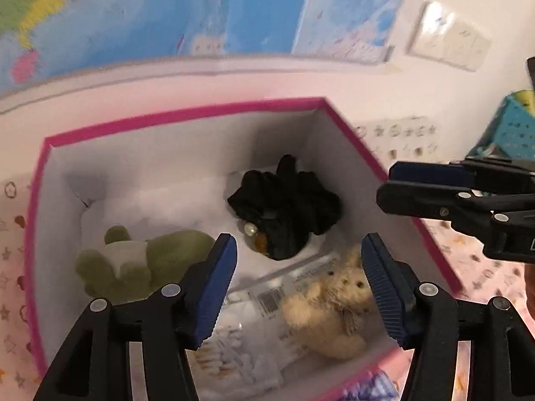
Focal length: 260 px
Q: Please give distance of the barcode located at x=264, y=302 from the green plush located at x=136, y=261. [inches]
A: A straight line from the barcode located at x=264, y=302 to the green plush located at x=136, y=261 would be 4.6 inches long.
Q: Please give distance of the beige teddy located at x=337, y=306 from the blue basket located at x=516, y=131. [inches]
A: A straight line from the beige teddy located at x=337, y=306 to the blue basket located at x=516, y=131 would be 31.8 inches long.
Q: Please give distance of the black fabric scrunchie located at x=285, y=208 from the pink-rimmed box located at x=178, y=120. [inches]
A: A straight line from the black fabric scrunchie located at x=285, y=208 to the pink-rimmed box located at x=178, y=120 would be 5.2 inches long.
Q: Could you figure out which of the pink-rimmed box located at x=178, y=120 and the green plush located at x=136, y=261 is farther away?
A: Given the pink-rimmed box located at x=178, y=120 and the green plush located at x=136, y=261, the farther one from the lens is the pink-rimmed box.
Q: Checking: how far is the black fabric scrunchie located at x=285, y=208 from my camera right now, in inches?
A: In camera coordinates, the black fabric scrunchie located at x=285, y=208 has a depth of 10.0 inches.
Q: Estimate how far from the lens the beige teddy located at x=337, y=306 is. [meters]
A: The distance from the camera to the beige teddy located at x=337, y=306 is 0.194 meters.
